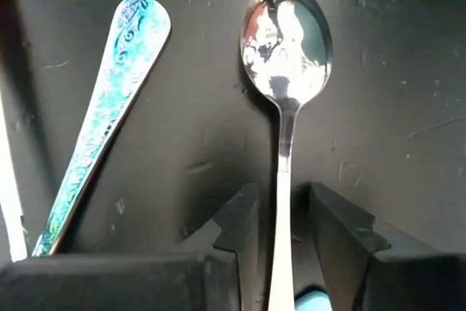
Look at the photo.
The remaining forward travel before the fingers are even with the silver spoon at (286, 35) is 1.8cm.
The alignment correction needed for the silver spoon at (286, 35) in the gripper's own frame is 0.1cm to the right and 6.0cm up.
